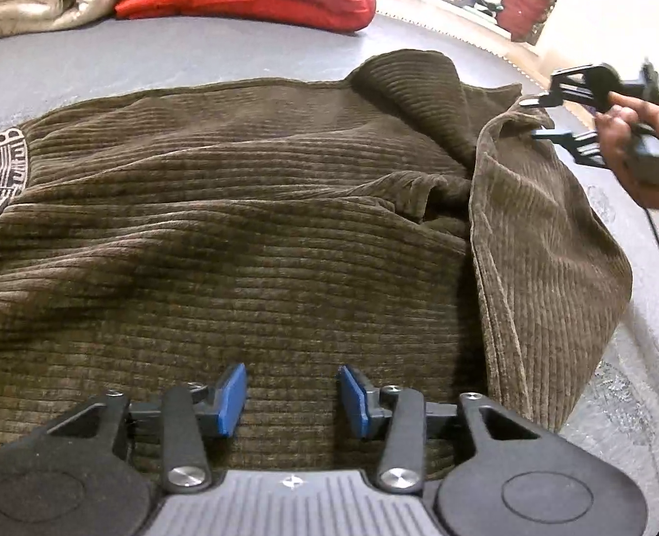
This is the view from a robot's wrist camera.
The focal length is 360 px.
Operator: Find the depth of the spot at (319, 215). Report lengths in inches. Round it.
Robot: 8 in
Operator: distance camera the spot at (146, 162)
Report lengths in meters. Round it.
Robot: 0.19 m
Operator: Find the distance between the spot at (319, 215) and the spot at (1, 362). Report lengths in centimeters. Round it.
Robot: 18 cm
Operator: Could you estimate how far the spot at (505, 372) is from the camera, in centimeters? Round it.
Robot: 16 cm
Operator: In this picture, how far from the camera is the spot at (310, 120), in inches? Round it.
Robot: 13 in
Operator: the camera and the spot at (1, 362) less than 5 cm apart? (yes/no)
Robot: no
